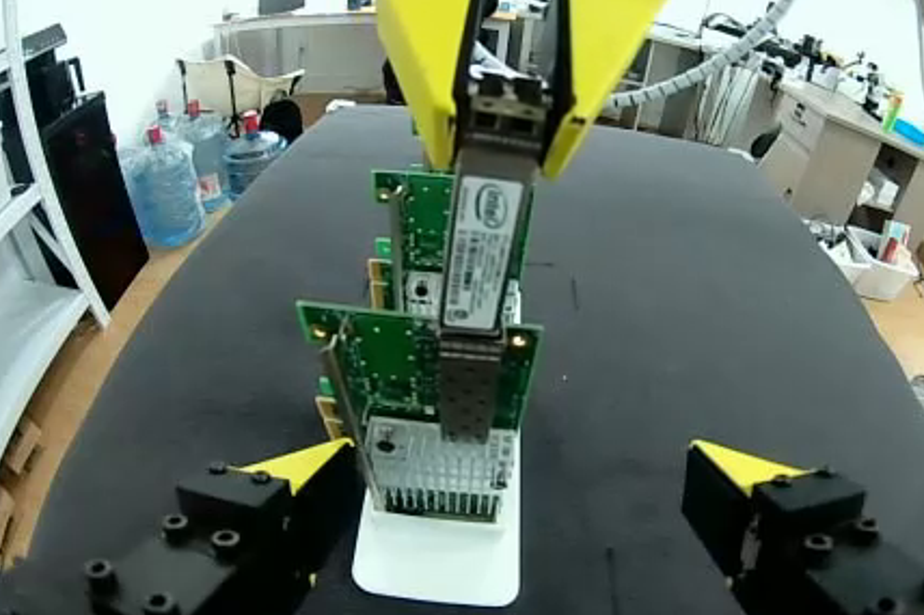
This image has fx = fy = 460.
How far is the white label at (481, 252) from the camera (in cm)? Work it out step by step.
Physical span ~ 1.2 cm
Edge pixels: (449, 249), (507, 255)
Apparent span = sqrt((507 - 449)**2 + (255 - 249)**2) = 58 px
Distance = focal length * physical span / apparent span = 460 * 1.2 / 58 = 9.5 cm
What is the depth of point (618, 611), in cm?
17.7
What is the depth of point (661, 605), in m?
0.180
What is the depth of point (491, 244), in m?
0.095
